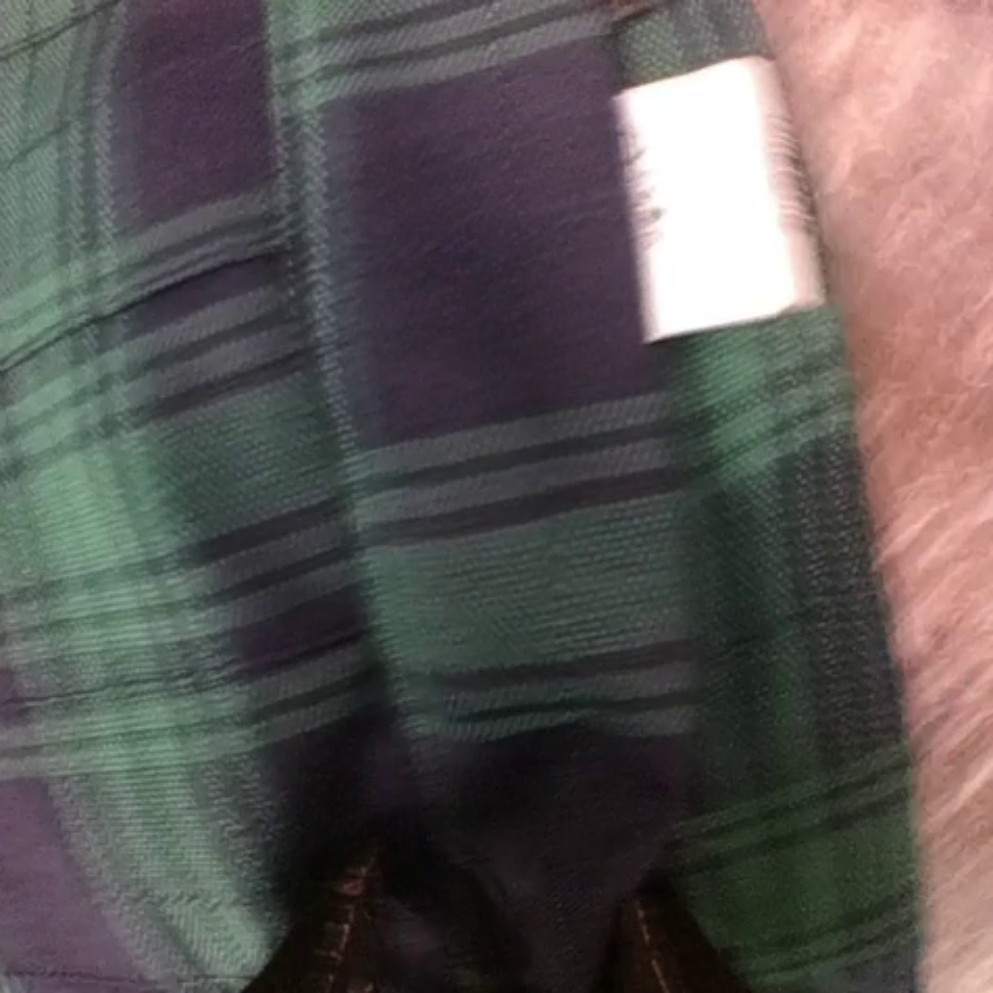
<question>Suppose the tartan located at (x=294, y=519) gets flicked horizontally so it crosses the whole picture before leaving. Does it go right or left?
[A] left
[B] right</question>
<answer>B</answer>
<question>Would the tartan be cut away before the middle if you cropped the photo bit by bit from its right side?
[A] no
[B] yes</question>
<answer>A</answer>
